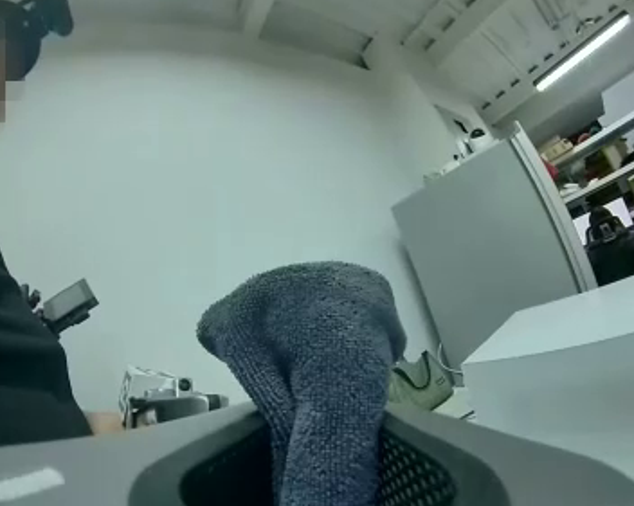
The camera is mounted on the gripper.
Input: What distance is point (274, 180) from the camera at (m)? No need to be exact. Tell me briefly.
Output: Roughly 0.96 m.
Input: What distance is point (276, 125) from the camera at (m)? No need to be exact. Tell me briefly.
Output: Roughly 1.08 m.
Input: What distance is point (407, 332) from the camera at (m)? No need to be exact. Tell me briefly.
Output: Roughly 0.97 m.
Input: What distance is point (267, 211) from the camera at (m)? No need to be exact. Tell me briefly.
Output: Roughly 0.91 m.
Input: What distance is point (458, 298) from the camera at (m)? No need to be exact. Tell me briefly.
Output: Roughly 0.82 m.
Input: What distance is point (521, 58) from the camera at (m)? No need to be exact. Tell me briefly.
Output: Roughly 2.01 m.
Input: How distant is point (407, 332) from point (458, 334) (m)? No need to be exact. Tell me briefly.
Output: I get 0.20 m.
